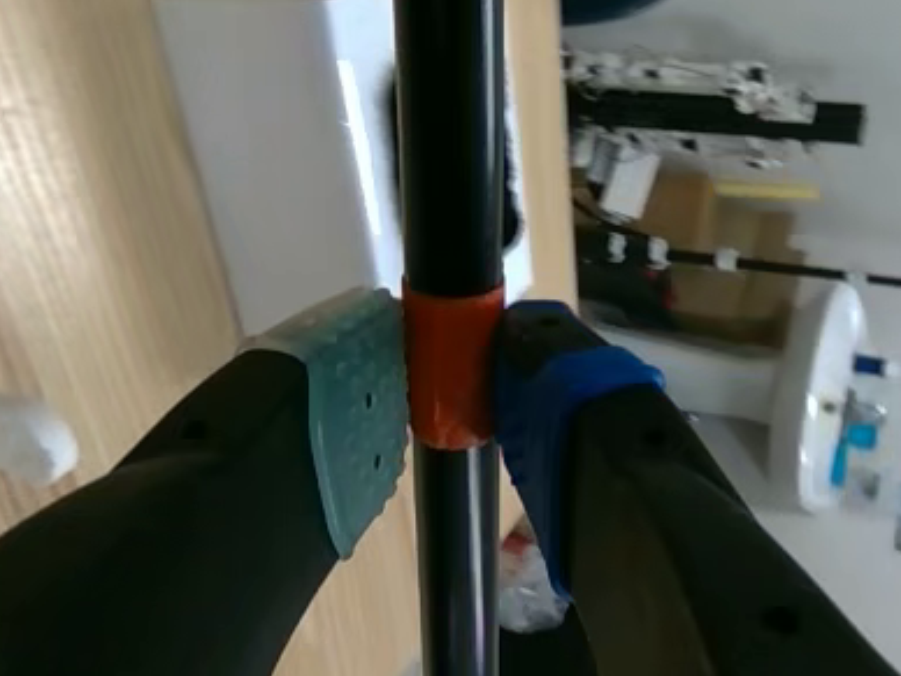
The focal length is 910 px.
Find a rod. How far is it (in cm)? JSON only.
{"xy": [449, 77], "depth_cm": 9.5}
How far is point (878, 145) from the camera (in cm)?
210.2
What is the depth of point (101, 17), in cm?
29.4
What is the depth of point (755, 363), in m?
2.344
